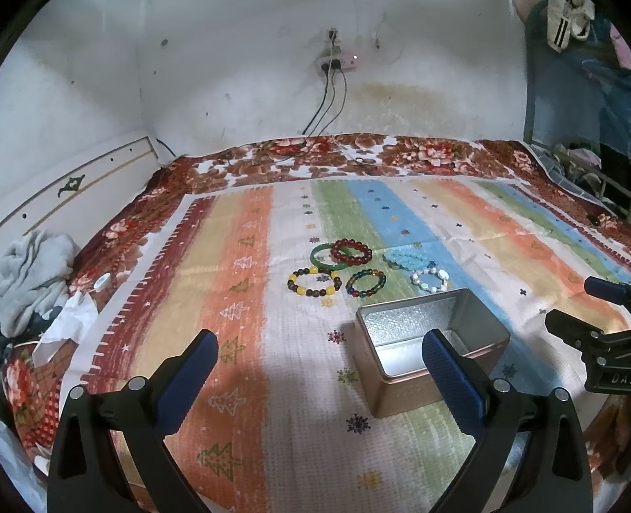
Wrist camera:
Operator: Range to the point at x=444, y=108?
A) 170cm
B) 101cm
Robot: B
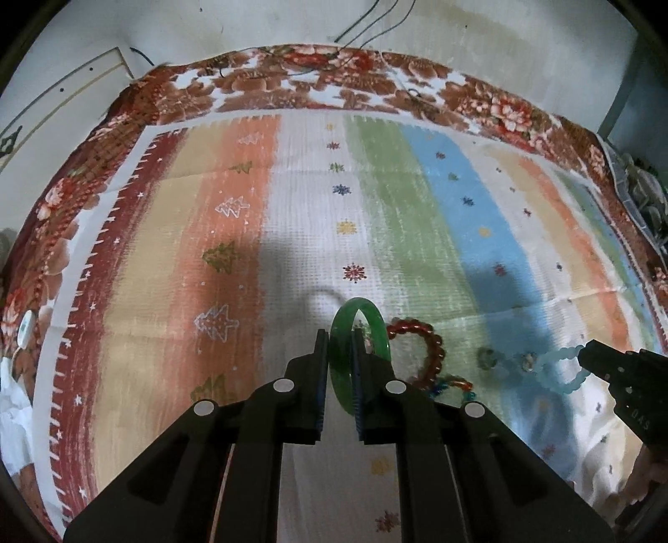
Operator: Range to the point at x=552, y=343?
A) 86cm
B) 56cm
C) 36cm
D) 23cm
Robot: D
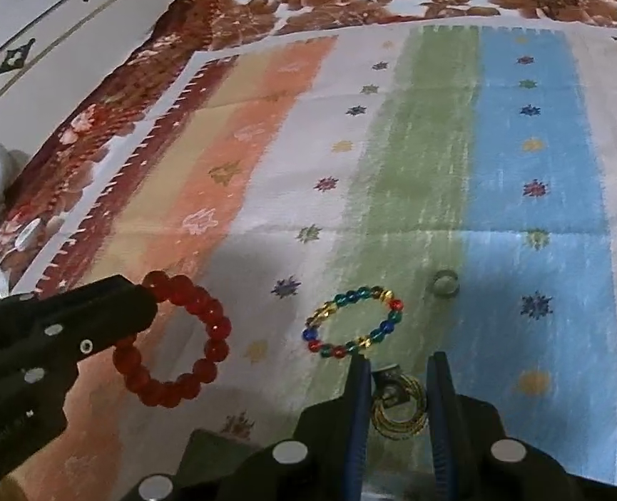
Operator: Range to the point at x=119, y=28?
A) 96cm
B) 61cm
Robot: A
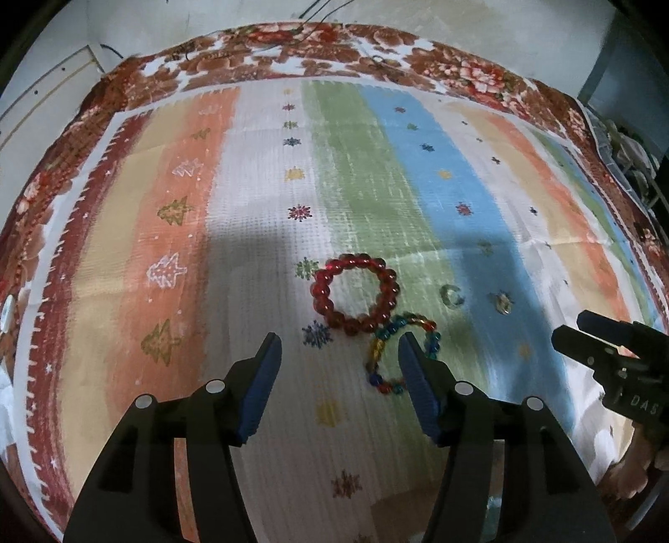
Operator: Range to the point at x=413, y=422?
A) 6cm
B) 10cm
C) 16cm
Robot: C
